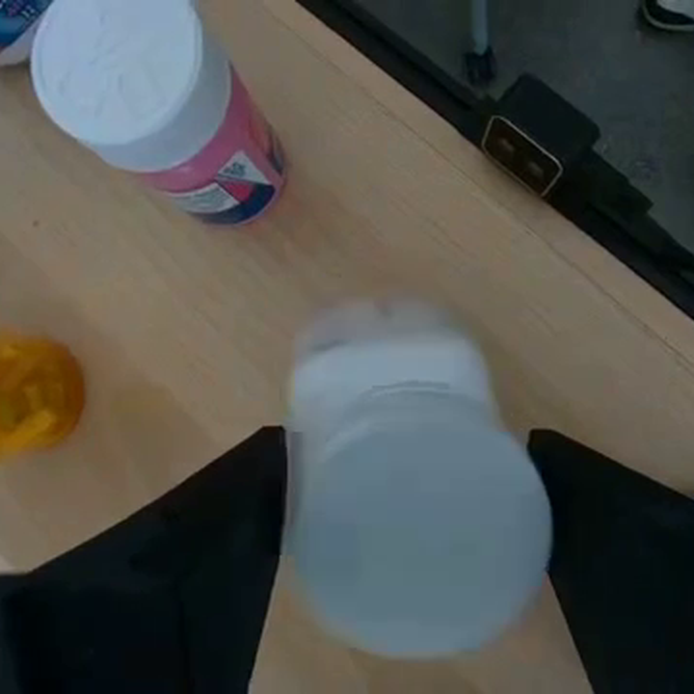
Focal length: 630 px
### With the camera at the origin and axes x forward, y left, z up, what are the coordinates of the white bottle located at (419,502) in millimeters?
(83, -8, -20)

